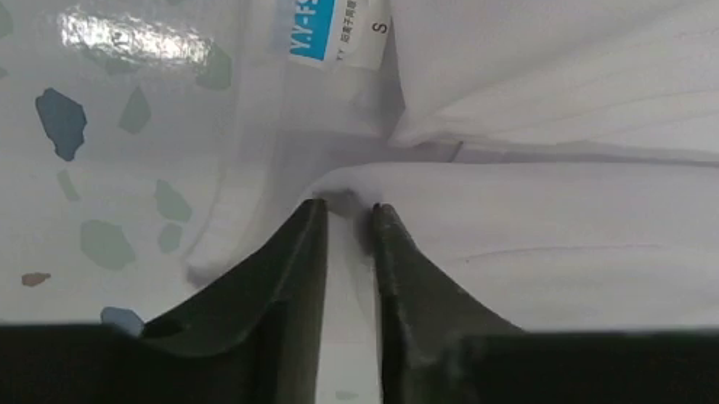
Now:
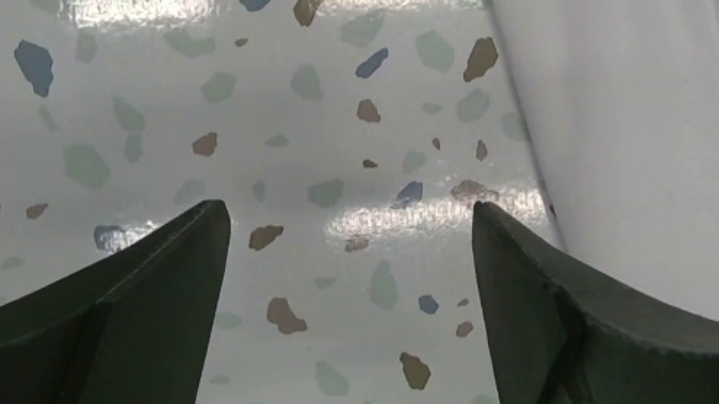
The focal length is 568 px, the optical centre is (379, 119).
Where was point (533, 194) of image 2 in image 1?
hidden
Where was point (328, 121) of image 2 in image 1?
hidden
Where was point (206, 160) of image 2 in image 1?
hidden
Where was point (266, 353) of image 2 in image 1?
out of view
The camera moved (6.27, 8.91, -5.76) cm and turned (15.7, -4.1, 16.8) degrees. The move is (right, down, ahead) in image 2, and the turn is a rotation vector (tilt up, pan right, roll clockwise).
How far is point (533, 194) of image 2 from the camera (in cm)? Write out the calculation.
Same point in image 1: hidden, so can't triangulate
Depth by eye ~ 24.7 cm
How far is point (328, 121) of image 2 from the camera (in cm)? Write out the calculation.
Same point in image 1: hidden, so can't triangulate
Depth by eye ~ 23.2 cm
